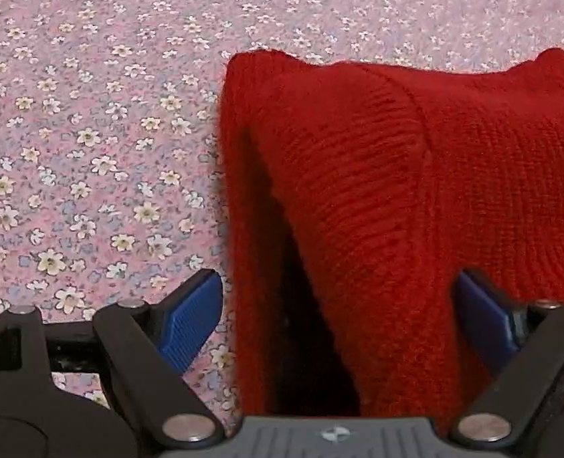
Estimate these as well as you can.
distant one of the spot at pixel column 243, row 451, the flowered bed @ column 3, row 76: The flowered bed @ column 3, row 76
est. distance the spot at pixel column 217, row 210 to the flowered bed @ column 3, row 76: 14 centimetres
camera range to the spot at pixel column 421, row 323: 13 centimetres
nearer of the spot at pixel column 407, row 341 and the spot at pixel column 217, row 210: The spot at pixel column 407, row 341
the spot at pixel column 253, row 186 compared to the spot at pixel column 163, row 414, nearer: The spot at pixel column 163, row 414
